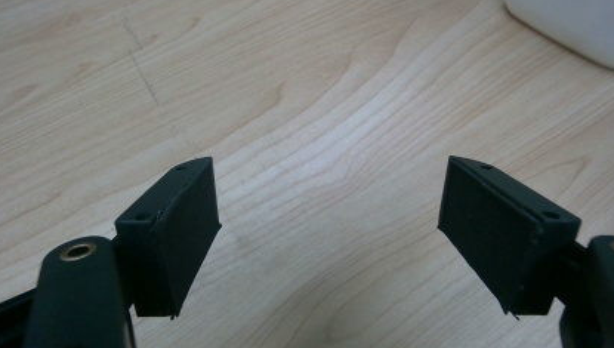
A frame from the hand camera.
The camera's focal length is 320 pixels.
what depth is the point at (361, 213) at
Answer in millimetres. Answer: Somewhere near 148 millimetres.
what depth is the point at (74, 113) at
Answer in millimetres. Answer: Somewhere near 188 millimetres.
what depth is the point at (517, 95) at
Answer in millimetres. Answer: Somewhere near 182 millimetres.
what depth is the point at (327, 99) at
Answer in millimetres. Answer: Somewhere near 186 millimetres.
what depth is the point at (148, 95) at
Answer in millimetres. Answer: Somewhere near 193 millimetres.
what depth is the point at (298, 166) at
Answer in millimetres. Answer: Somewhere near 163 millimetres.
